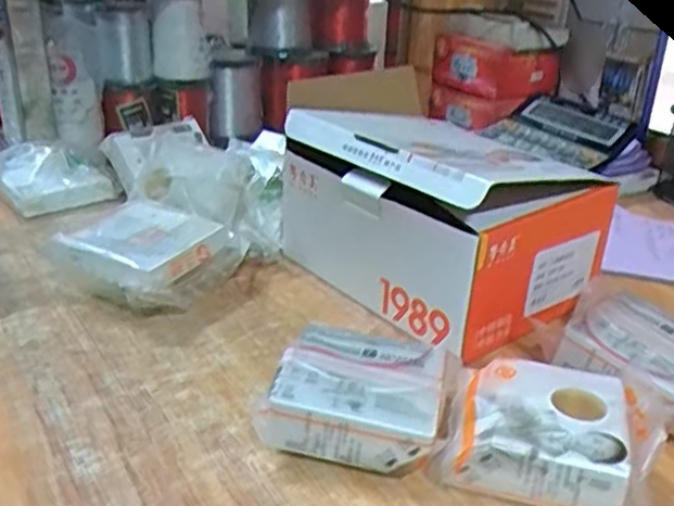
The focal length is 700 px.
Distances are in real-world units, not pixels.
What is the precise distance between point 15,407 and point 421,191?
0.908 ft

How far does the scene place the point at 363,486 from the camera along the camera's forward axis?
14.37 inches

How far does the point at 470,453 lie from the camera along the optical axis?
36.0 cm

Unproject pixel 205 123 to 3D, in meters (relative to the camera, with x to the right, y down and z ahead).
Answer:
(-0.161, -0.159, 0.861)

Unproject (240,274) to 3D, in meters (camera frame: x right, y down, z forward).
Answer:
(-0.076, 0.017, 0.555)

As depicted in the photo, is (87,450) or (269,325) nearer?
(87,450)

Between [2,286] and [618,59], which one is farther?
[618,59]

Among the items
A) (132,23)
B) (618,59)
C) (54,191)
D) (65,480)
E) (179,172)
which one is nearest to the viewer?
(65,480)

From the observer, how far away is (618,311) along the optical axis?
456 millimetres

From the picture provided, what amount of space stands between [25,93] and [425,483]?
62.4 cm

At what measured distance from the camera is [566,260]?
0.505 m

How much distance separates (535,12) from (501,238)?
611 mm

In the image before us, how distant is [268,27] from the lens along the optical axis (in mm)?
872

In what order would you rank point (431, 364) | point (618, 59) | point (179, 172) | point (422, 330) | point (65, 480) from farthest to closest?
point (618, 59) → point (179, 172) → point (422, 330) → point (431, 364) → point (65, 480)

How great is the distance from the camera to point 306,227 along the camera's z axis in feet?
1.848

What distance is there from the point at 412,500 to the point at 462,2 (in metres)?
0.755

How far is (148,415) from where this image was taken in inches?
16.07

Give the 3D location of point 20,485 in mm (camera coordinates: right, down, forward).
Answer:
(-162, 119, 360)

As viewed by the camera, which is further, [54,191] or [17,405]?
[54,191]

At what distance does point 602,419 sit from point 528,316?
139 millimetres

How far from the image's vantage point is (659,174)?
80.0 cm

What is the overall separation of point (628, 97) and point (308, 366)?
0.640 metres

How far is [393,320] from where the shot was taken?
0.503 m
